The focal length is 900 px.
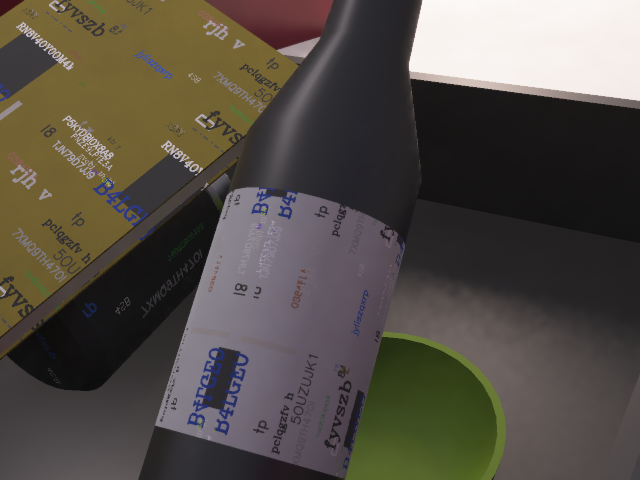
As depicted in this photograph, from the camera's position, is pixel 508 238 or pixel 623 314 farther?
pixel 508 238

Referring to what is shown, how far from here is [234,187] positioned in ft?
0.920

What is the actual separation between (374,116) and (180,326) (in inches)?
7.39

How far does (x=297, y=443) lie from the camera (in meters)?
0.248

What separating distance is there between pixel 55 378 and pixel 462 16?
424 millimetres

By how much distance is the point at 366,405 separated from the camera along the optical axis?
36.0 centimetres

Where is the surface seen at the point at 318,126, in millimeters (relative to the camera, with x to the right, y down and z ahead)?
(0, -34, 269)

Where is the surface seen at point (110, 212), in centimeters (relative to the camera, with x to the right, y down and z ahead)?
(-8.2, -1.1, 34.9)

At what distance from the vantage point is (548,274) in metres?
0.419

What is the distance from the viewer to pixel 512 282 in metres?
0.418

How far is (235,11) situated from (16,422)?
0.352 m

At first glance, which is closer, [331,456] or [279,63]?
[331,456]

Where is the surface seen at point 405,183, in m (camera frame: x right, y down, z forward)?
(0.027, -0.018, 0.278)

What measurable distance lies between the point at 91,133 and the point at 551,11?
0.407 metres

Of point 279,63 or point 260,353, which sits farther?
point 279,63

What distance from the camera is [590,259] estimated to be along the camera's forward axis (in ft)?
1.390

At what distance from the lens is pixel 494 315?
402mm

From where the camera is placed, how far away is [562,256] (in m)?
0.428

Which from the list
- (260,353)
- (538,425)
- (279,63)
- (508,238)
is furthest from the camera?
(508,238)

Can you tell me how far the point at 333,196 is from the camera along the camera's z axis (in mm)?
264

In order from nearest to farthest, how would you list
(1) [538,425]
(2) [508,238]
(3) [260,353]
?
(3) [260,353], (1) [538,425], (2) [508,238]

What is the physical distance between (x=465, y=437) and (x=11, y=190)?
203 mm

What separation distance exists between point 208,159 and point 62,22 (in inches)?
4.36
